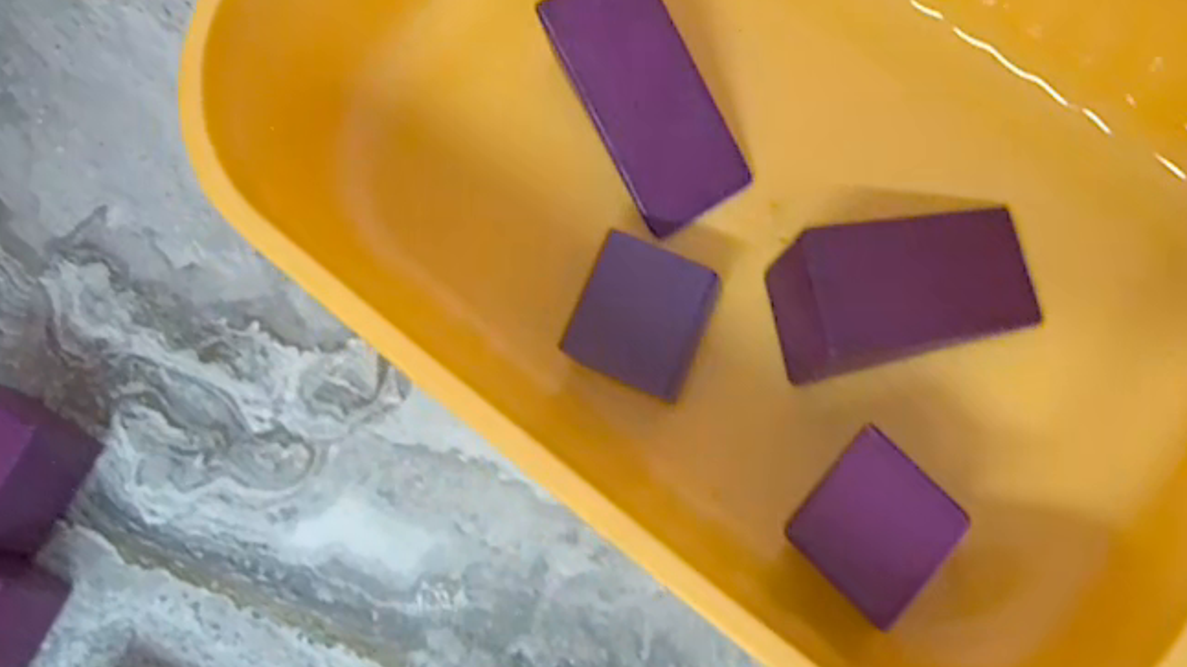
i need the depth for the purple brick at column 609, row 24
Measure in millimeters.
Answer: The purple brick at column 609, row 24 sits about 315 mm away.
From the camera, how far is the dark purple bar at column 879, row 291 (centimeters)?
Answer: Roughly 29.0 cm.
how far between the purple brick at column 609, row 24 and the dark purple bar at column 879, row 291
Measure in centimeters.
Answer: I get 9.3 cm.
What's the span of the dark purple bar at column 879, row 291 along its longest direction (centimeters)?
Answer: Somewhere around 6.3 cm.
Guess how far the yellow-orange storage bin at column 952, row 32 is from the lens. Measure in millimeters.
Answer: Depth: 328 mm.
